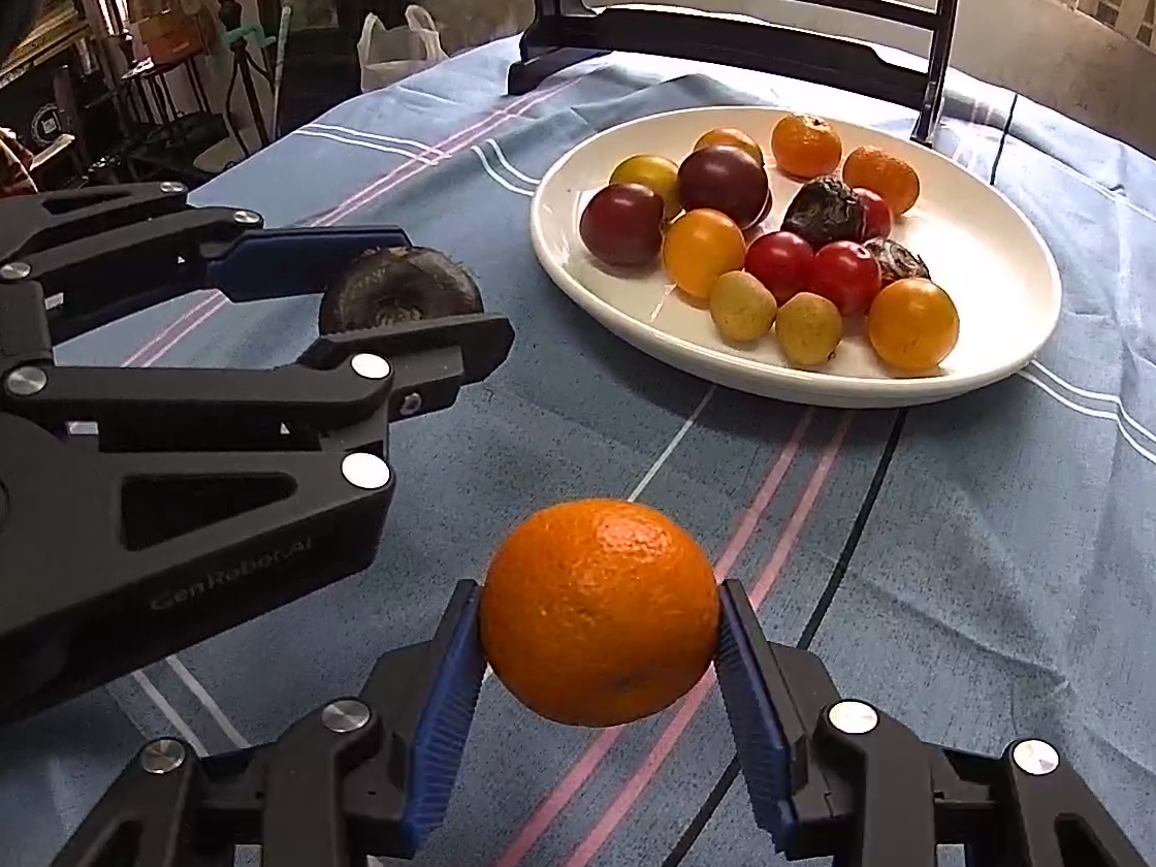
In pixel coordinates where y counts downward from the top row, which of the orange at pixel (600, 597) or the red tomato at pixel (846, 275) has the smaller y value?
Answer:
the red tomato
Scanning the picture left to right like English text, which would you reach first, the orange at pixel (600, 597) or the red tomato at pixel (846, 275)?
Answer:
the orange
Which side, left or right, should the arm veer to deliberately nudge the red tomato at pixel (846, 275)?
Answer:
right
